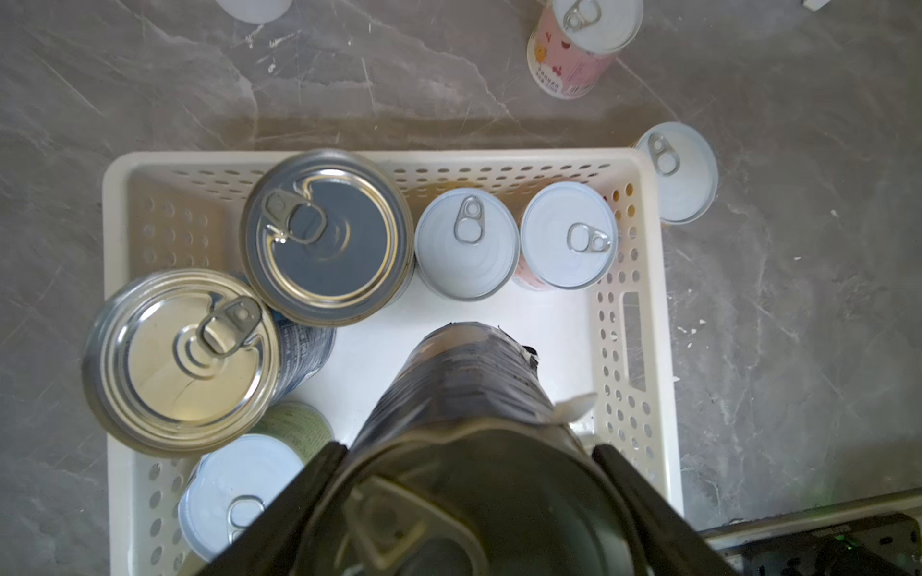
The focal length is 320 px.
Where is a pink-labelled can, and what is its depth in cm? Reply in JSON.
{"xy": [581, 34], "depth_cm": 24.9}
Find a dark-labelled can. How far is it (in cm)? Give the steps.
Location: (324, 221)
Edges: (240, 238), (412, 238)
Size in pixels = 412 − 240 = 172 px
True size ≈ 8.6 cm
Distance from the camera = focal length × true size / size in pixels = 320 × 8.6 / 172 = 16.0 cm
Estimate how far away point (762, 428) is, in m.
0.32
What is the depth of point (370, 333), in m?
0.27
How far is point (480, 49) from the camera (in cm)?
30.0
